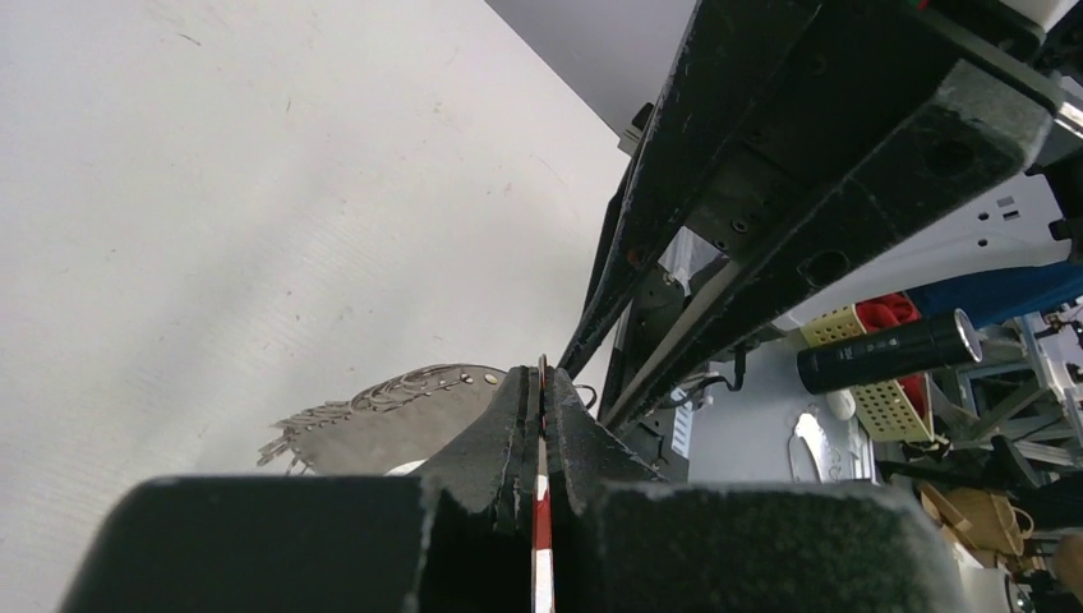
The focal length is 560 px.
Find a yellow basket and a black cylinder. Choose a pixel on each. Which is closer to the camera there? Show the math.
Yellow basket: pixel (893, 422), depth ≈ 88.3 cm
Black cylinder: pixel (930, 344), depth ≈ 68.6 cm
Depths: 68.6 < 88.3
Closer: black cylinder
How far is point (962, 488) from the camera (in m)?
3.118
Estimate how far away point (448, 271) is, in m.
0.445
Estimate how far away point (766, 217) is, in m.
0.138
